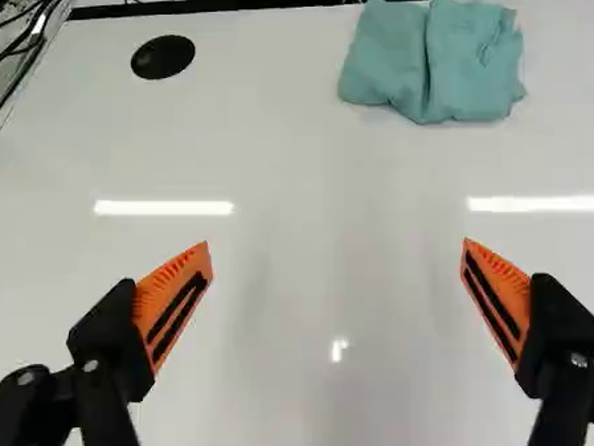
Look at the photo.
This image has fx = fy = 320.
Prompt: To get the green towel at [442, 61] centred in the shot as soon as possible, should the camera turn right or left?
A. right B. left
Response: A

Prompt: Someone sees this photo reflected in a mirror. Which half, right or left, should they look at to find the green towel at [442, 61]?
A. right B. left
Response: B

